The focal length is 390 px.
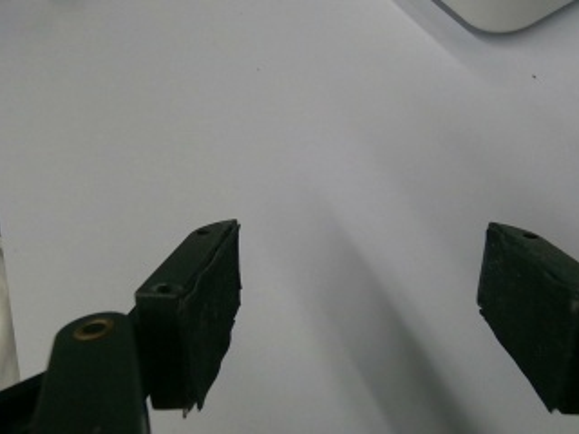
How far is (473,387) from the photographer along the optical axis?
4.93 inches

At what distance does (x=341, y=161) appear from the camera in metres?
0.177

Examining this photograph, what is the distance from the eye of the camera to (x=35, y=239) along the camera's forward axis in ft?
0.697

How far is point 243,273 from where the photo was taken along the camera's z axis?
169 millimetres

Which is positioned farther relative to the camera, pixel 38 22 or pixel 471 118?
pixel 38 22

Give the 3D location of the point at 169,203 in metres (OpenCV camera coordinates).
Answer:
(-0.058, -0.007, 0.197)

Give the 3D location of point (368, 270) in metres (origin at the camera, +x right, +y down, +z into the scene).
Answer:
(0.031, 0.021, 0.153)

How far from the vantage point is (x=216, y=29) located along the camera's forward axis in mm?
243

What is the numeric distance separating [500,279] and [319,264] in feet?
0.271

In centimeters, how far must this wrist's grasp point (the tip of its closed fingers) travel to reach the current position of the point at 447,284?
5.4

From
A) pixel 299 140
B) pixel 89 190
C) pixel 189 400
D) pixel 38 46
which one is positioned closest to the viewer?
pixel 189 400

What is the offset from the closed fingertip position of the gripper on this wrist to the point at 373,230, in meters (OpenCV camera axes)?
(0.016, -0.001, 0.047)

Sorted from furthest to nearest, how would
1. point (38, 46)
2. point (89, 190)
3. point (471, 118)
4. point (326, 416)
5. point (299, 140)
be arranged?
point (38, 46) > point (89, 190) > point (299, 140) > point (471, 118) > point (326, 416)

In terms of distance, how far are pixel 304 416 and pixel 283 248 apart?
65 mm

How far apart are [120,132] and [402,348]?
0.617 ft

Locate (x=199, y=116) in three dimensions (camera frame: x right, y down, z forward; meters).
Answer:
(-0.047, -0.054, 0.215)

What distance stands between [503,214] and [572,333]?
0.302ft

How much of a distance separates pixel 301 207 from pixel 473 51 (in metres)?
0.112

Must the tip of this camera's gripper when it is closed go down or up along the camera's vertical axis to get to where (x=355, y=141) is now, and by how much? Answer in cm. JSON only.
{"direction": "up", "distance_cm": 4.1}

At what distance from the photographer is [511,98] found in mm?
164

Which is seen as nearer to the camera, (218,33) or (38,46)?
(218,33)

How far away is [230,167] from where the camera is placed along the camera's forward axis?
0.194m

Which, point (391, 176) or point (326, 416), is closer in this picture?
point (326, 416)

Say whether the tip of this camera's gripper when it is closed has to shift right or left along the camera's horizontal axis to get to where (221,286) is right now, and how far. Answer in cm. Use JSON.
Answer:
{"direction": "left", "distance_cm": 3.2}

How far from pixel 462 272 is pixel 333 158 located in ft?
0.245

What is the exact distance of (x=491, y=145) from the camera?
158 millimetres

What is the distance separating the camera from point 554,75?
0.534ft
